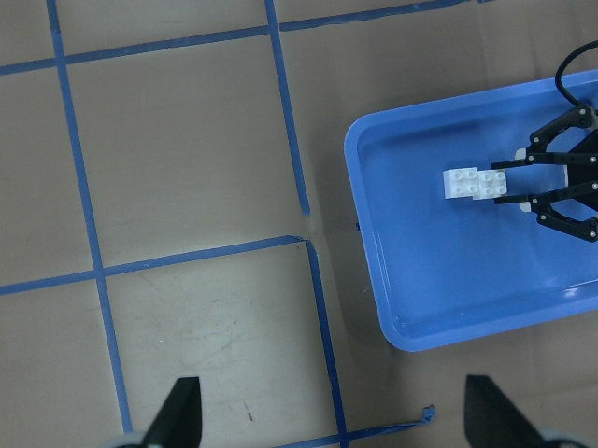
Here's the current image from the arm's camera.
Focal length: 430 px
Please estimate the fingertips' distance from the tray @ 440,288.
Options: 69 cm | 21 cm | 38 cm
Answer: 38 cm
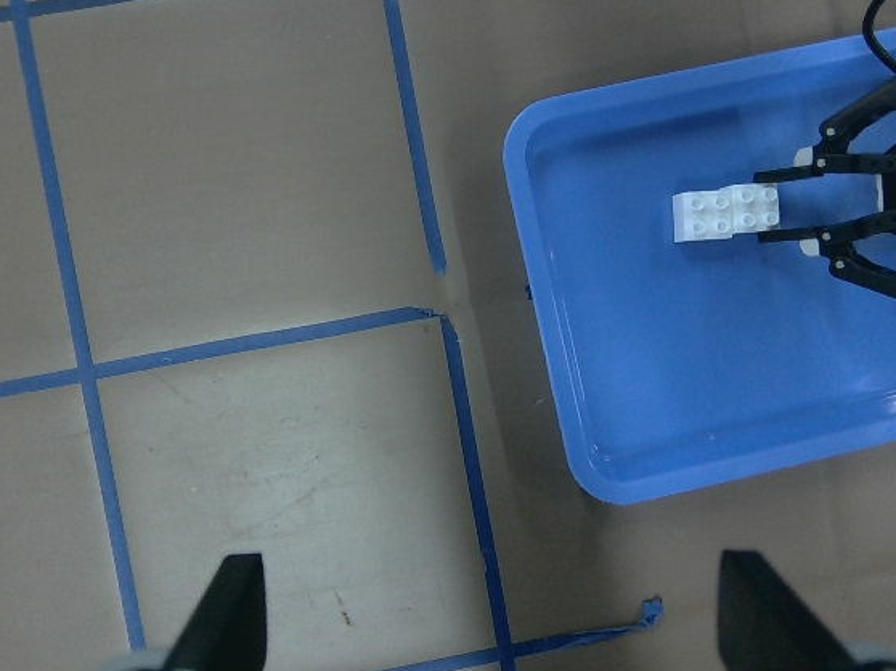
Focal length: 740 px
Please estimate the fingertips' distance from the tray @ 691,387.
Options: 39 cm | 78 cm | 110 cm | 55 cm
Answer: 39 cm
